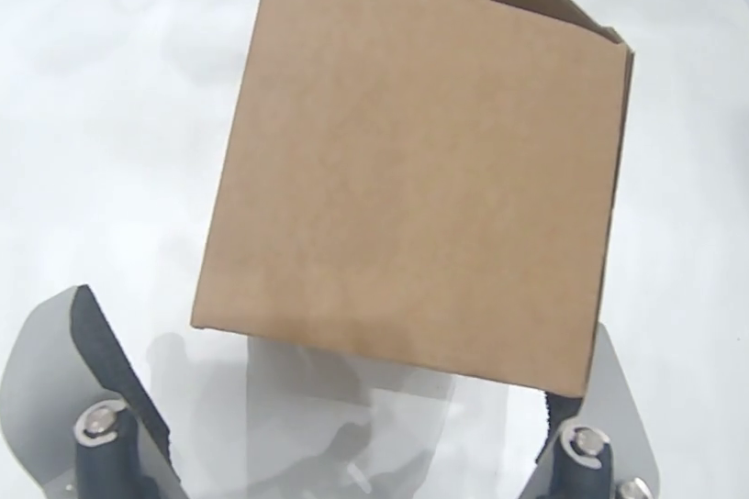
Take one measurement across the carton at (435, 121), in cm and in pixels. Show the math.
Actual size ≈ 7.6 cm
Edges: (242, 86), (618, 156)
Size in the image = √((618 − 242)² + (156 − 86)²) = 382 px
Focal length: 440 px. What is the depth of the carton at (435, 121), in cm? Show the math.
Depth = focal length × actual size / size in the image = 440 × 7.6 / 382 = 8.8 cm
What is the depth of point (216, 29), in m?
0.21
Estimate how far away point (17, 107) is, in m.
0.18
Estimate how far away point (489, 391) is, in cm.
16.6
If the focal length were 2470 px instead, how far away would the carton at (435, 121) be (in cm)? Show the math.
Depth = focal length × actual size / size in the image = 2470 × 7.6 / 382 = 49.1 cm
